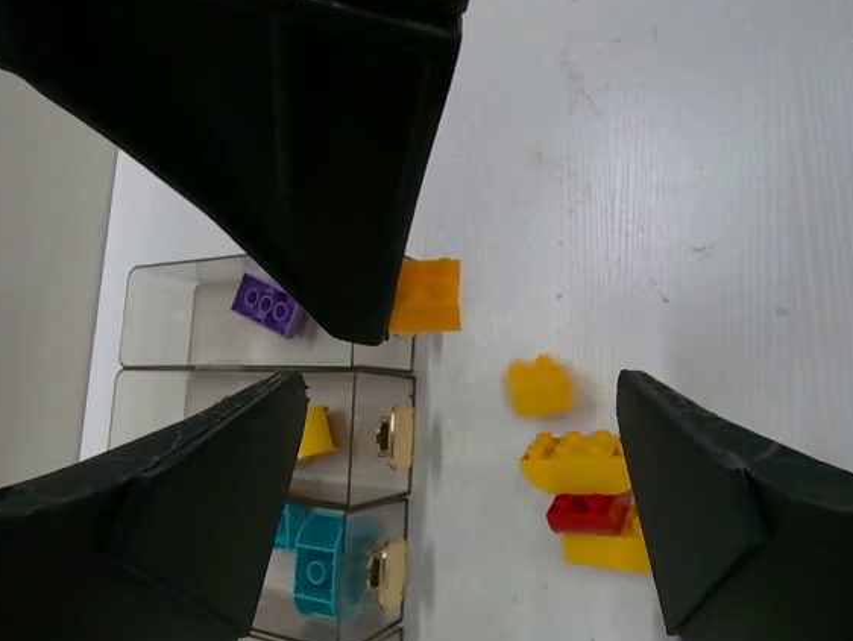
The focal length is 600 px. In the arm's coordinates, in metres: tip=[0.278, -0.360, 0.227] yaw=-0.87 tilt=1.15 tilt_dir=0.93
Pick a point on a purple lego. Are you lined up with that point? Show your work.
Purple lego: at (264, 303)
Spot straight below the gripper: (639, 414)
Error right in the image ≈ -0.262 m
Error up in the image ≈ 0.086 m
Image right, in the arm's axes = (cos(yaw), sin(yaw)) = (cos(-0.87), sin(-0.87)) = (0.645, -0.764)
Image up, in the arm's axes = (-sin(yaw), cos(yaw)) = (0.764, 0.645)
Move = error right * image right + error up * image up = -0.262 * (0.645, -0.764) + 0.086 * (0.764, 0.645) = (-0.103, 0.256) m
Goal = tip + move = (0.278, -0.360) + (-0.103, 0.256) = (0.175, -0.104) m
Length of the move = sqrt((-0.103)^2 + 0.256^2) = 0.276 m
Lined up (within 0.02 m)? 0.276 >= 0.02, so no
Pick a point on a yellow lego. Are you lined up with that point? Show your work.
Yellow lego: at (430, 286)
Spot straight below the gripper: (639, 414)
Error right in the image ≈ -0.002 m
Error up in the image ≈ 0.023 m
Image right, in the arm's axes = (cos(yaw), sin(yaw)) = (cos(-0.87), sin(-0.87)) = (0.645, -0.764)
Image up, in the arm's axes = (-sin(yaw), cos(yaw)) = (0.764, 0.645)
Move = error right * image right + error up * image up = -0.002 * (0.645, -0.764) + 0.023 * (0.764, 0.645) = (0.016, 0.016) m
Goal = tip + move = (0.278, -0.360) + (0.016, 0.016) = (0.294, -0.344) m
Length of the move = sqrt(0.016^2 + 0.016^2) = 0.023 m
Lined up (within 0.02 m)? 0.023 >= 0.02, so no
